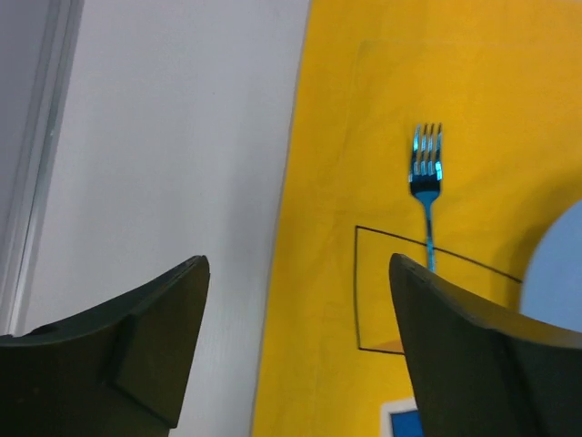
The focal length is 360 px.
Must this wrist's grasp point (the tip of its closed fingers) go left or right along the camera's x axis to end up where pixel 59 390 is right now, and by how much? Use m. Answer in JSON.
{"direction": "left", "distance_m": 0.041}

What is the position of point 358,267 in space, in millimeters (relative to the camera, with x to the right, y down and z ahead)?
(47, 36, 268)

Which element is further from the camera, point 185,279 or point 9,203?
point 9,203

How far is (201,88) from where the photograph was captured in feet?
0.979

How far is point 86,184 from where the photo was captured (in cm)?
30.0

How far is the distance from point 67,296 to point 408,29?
13.97 inches

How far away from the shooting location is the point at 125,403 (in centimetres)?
8.0

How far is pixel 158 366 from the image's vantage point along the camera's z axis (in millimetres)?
98

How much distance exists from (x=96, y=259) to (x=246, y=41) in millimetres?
222

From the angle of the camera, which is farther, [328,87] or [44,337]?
[328,87]

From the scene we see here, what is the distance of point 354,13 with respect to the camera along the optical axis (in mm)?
291

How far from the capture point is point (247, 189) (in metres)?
0.285

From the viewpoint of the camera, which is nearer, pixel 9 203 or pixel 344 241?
pixel 344 241

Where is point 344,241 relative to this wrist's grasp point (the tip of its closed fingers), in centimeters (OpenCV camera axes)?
(3.6, -0.2, 12.2)

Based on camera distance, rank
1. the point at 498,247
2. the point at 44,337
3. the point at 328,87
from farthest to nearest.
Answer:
the point at 328,87 → the point at 498,247 → the point at 44,337

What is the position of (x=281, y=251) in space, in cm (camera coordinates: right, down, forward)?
(-1.1, 2.5, 27.4)

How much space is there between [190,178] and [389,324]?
193mm

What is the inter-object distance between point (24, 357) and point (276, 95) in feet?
0.885

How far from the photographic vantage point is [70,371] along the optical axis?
0.061m

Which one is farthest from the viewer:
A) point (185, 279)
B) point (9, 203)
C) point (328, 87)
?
point (9, 203)

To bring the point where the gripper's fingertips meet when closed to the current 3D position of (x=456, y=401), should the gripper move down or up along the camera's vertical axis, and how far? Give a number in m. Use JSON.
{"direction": "down", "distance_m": 0.026}

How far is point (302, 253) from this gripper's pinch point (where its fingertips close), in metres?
0.124

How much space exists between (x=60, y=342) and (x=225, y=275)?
0.221 metres

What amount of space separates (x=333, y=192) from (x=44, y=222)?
247 mm

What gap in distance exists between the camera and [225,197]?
28.6 centimetres

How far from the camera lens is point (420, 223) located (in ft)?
0.876

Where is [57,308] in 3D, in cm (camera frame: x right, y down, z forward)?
(-19.7, 7.4, 29.1)
